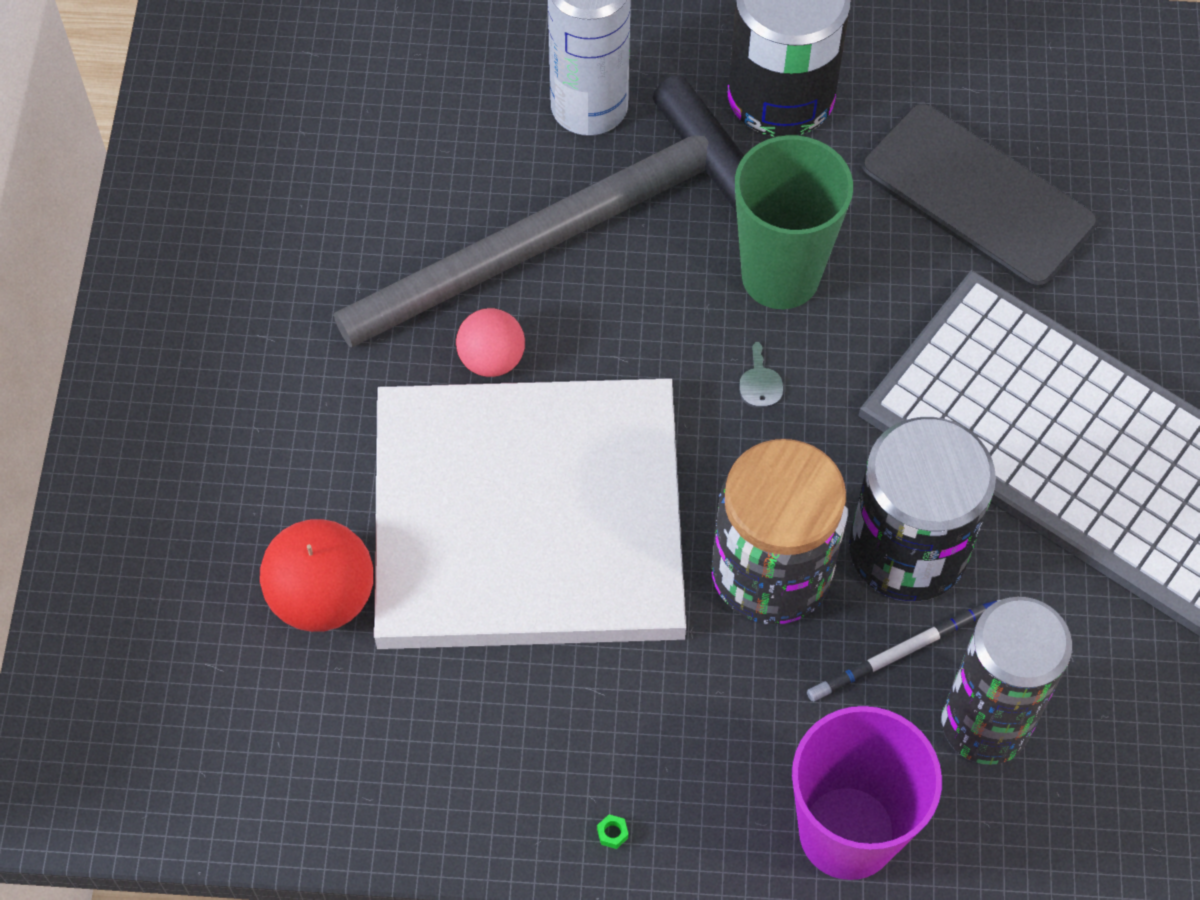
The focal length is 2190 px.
How far from the camera would you say the hammer located at <560, 217> is? Roughly is fine. Answer in a sentence.
Its depth is about 1.4 m.
I want to know how far the nut located at <614, 822> is from the camera. Roughly is fine. Answer in a sentence.
The depth is 1.3 m.
Estimate the distance that separates the cup located at <790, 201> and the nut located at <614, 822>. Roughly is fine. Tell me briefly.
About 0.4 m.
Check whether the distance from the camera to pixel <1094, 543> is below 3.3 m. Write 1 for yes and 0 for no.
1
Less than 2 m from the camera: is that where the cup located at <790, 201> is? Write 1 for yes and 0 for no.
1
Can you tell if pixel <392, 770> is more than 0.8 m away from the camera? Write 1 for yes and 0 for no.
1
From where this photo was taken, how far away is pixel <570, 544>? Roughly is fine. Tell me briefly.
About 1.3 m.
